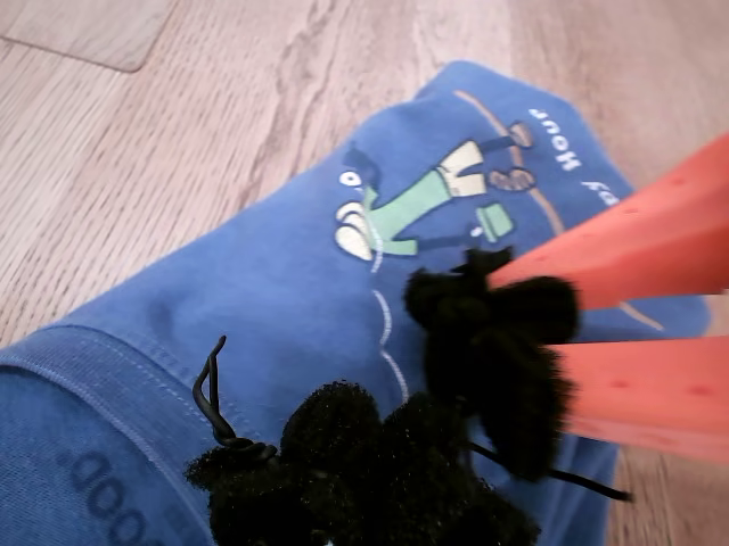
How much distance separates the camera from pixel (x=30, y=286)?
About 13.0 centimeters.
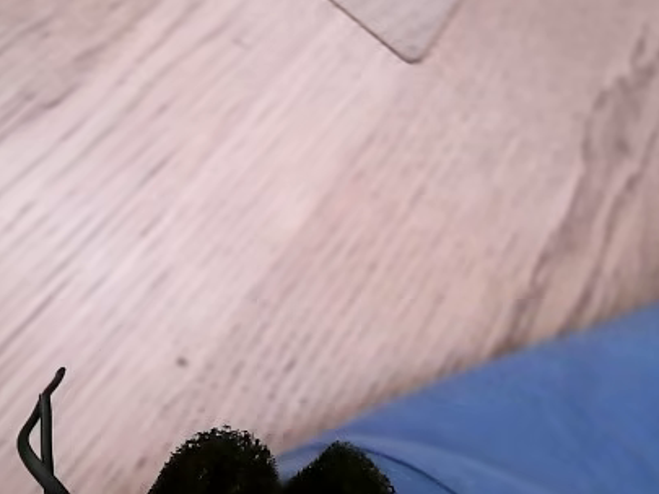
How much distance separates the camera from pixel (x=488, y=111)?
About 18.6 centimeters.
